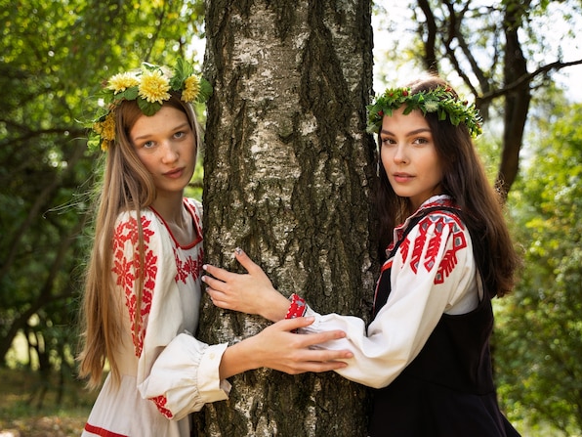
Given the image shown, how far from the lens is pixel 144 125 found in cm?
232

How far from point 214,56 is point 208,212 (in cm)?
55

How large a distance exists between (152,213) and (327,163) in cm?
63

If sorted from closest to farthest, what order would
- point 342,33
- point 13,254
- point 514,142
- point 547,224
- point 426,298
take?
point 426,298 < point 342,33 < point 514,142 < point 547,224 < point 13,254

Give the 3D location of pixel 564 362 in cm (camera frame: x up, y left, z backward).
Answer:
(-161, -308, -724)

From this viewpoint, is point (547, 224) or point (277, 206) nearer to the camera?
point (277, 206)

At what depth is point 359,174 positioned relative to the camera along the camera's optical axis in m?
2.22

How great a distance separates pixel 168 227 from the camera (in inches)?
92.7

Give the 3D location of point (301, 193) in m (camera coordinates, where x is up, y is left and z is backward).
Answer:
(0.08, -0.03, -2.11)

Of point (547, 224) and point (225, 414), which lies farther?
point (547, 224)

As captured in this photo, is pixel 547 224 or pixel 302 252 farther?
pixel 547 224

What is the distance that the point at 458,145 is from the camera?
2181 mm

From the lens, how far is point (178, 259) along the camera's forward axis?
229cm

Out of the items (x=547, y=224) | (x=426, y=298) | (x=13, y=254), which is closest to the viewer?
(x=426, y=298)

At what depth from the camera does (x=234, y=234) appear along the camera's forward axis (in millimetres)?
2138

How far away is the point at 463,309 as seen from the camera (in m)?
2.03

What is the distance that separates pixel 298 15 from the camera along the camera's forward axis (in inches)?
85.4

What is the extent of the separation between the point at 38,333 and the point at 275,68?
32.6 ft

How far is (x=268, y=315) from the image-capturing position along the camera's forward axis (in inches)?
80.4

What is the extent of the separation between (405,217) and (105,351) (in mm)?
1194

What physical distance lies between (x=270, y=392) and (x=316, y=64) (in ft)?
3.57

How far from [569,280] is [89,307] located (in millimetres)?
6075

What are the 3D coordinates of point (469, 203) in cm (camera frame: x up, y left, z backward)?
(5, -59, -214)
